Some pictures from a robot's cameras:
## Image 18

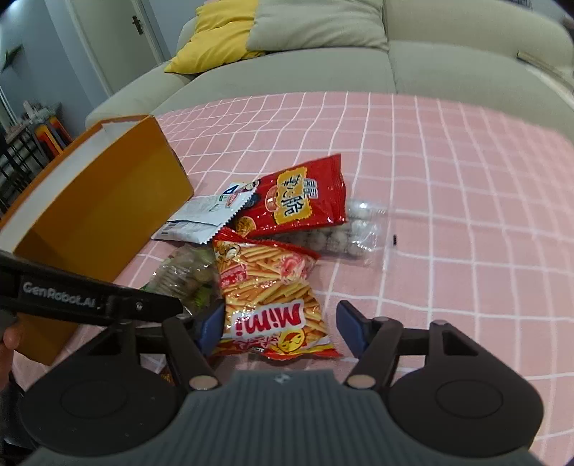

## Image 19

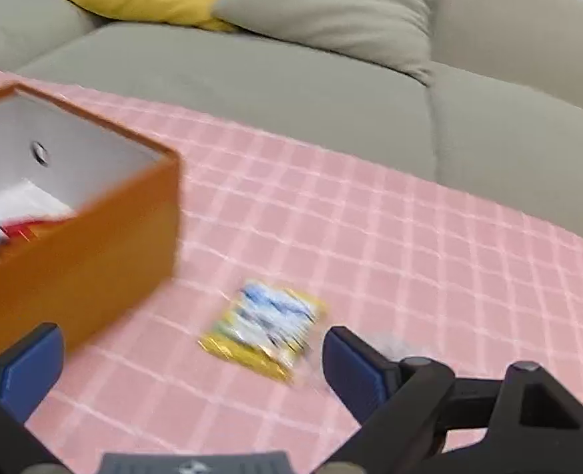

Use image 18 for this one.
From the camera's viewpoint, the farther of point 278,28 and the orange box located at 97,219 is point 278,28.
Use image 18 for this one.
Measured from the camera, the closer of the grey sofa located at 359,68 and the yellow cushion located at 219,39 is the grey sofa.
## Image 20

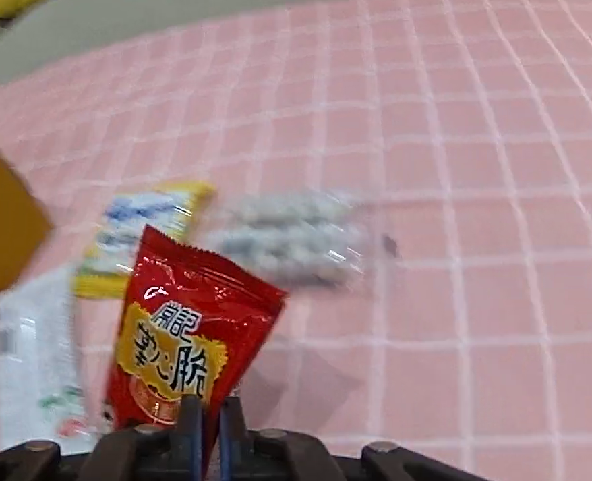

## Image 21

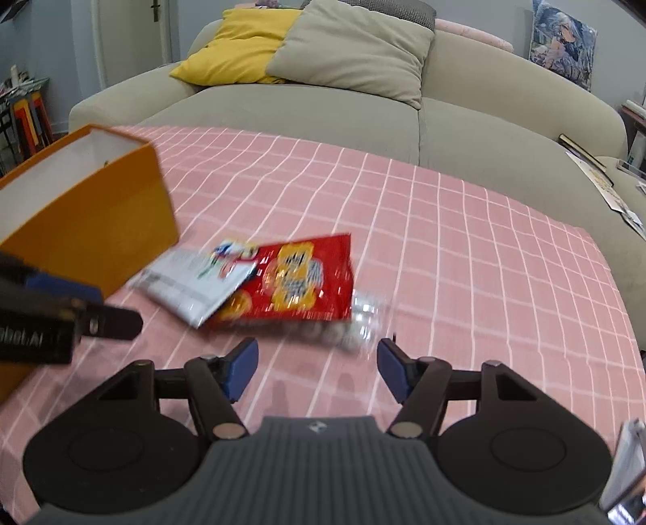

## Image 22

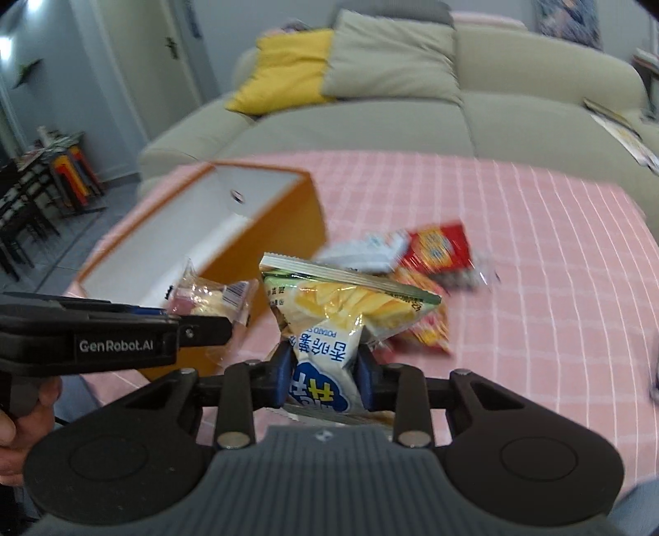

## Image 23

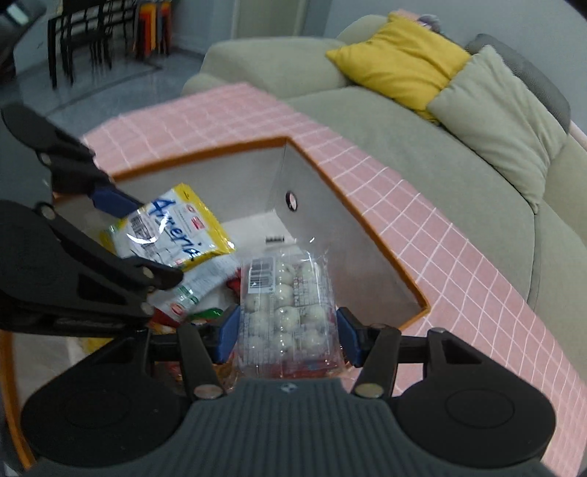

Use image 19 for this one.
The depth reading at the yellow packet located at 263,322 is 36.5 cm.
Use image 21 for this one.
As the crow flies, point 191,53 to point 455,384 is 143.9 cm.
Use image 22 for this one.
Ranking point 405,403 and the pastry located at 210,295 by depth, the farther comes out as the pastry located at 210,295.
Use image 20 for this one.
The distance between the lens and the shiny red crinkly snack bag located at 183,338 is 14.0 cm.
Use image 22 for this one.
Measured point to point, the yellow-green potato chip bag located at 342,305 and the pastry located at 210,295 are 10.4 cm apart.
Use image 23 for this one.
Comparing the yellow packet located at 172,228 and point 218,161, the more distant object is point 218,161.
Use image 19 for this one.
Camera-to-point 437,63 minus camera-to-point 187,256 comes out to 62.2 cm.
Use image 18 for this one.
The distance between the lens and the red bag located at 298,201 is 20.1 cm.
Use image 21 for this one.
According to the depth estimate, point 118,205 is 21.3 cm from the camera.
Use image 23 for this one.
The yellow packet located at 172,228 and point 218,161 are 9.7 cm apart.
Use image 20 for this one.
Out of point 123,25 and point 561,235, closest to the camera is point 561,235.
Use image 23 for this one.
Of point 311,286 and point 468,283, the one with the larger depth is point 468,283.
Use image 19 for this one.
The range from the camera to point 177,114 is 63.0 cm.
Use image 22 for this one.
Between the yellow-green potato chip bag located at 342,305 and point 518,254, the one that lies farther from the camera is point 518,254.
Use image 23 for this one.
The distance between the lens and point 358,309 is 25.0 cm.
